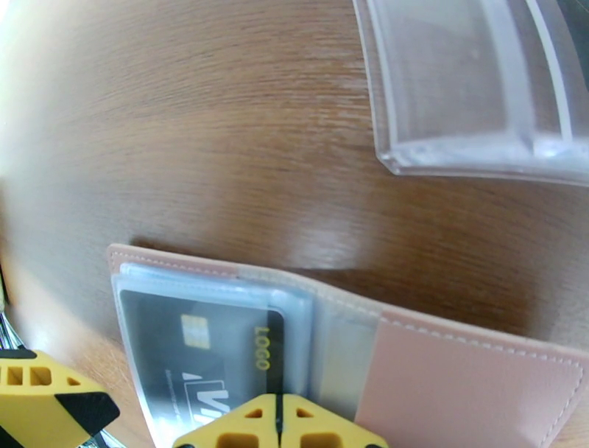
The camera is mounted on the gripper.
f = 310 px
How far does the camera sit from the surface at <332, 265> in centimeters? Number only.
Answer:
7.7
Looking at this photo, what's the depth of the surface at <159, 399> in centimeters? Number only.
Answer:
9.6
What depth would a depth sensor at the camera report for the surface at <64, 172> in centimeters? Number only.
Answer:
11.8
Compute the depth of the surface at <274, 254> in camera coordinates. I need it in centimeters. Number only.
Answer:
8.3
